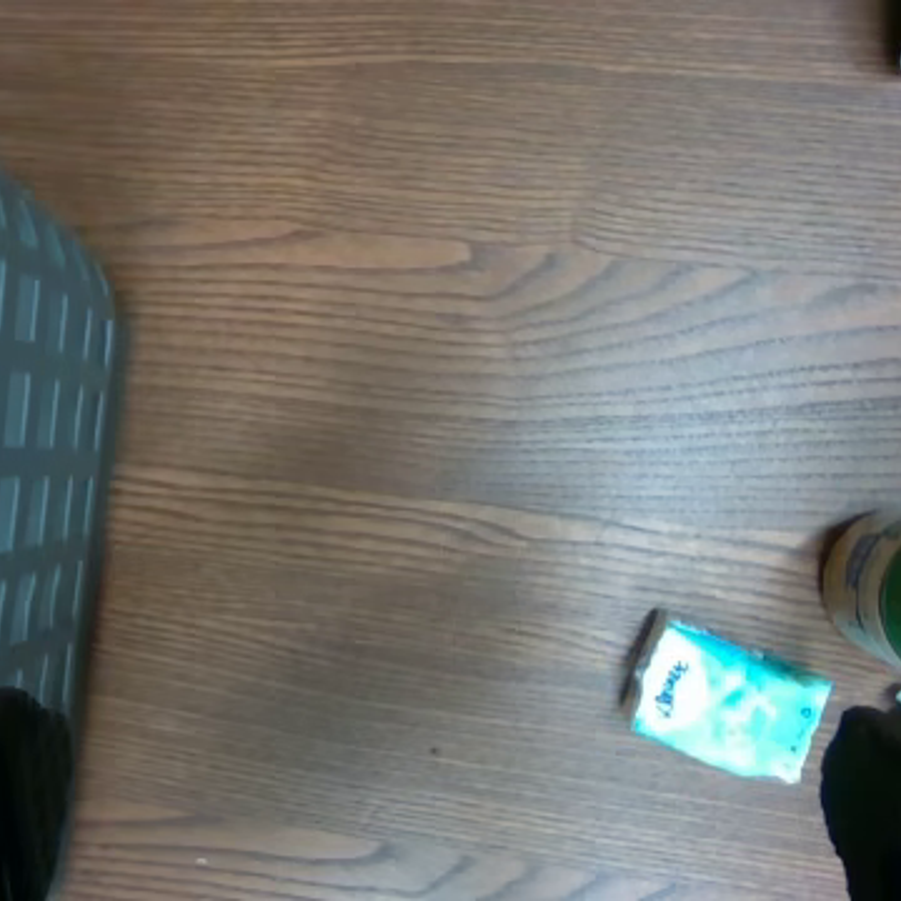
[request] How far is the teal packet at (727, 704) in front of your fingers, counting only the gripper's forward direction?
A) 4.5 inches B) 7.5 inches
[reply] B) 7.5 inches
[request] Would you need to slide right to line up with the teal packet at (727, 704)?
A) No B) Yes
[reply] B) Yes
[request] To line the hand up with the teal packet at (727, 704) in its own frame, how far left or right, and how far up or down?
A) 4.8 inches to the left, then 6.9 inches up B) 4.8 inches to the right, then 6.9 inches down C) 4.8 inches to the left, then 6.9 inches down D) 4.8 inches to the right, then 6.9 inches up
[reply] B) 4.8 inches to the right, then 6.9 inches down
